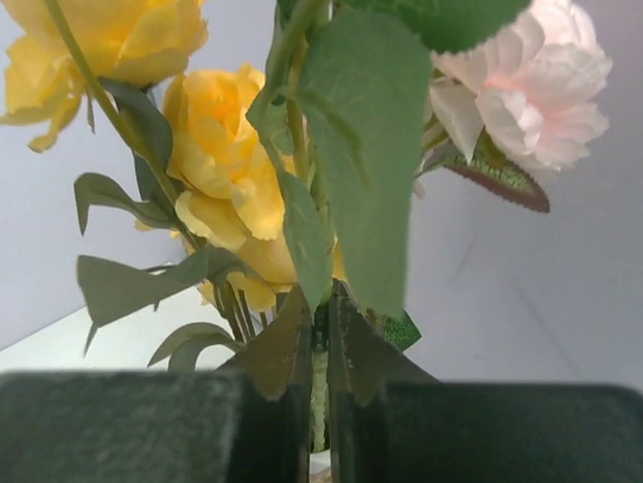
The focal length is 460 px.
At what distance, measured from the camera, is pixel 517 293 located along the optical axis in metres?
0.292

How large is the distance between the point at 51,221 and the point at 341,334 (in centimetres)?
61.8

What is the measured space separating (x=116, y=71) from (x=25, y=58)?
25mm

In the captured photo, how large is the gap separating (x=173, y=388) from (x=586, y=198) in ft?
0.823

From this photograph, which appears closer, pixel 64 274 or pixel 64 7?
pixel 64 7

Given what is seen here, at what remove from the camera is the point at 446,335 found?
366 millimetres

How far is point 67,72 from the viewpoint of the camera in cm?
11.5

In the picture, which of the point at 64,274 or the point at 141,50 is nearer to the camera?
the point at 141,50

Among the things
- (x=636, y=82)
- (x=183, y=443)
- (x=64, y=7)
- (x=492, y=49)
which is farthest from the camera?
(x=636, y=82)

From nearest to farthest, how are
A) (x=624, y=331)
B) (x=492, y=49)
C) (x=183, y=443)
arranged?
(x=183, y=443) → (x=492, y=49) → (x=624, y=331)

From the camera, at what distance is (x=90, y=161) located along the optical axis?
60.9 centimetres

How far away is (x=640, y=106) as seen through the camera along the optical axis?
0.200 meters

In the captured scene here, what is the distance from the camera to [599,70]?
138 mm

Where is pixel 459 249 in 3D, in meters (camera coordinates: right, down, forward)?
(0.094, 0.006, 0.314)

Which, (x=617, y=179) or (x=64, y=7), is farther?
(x=617, y=179)

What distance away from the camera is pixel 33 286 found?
0.617m

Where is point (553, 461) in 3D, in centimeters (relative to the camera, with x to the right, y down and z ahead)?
(1.5, 1.4, 3.0)

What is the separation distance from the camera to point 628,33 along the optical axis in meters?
0.190

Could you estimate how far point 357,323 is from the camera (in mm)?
105

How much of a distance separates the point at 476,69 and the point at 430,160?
0.115ft

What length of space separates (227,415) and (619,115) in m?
0.235

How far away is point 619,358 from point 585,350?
0.73 inches

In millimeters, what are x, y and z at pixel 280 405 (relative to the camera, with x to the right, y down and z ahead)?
(-4, 14, 41)
